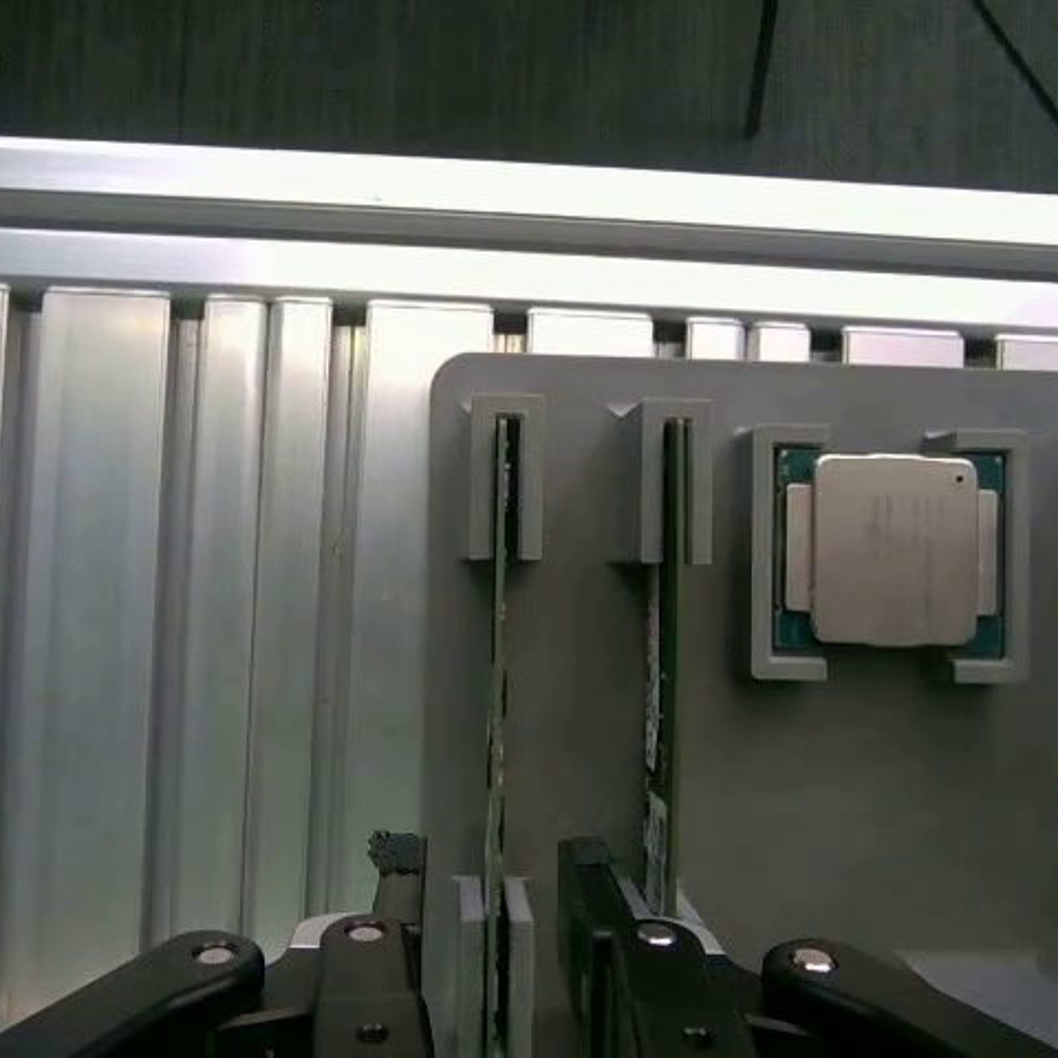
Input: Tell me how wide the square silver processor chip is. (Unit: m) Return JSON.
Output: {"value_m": 0.038}
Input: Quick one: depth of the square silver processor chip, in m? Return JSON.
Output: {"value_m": 0.194}
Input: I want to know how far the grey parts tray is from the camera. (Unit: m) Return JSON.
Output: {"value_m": 0.205}
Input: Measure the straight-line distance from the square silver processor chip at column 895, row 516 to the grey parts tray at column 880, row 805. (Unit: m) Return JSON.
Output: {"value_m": 0.070}
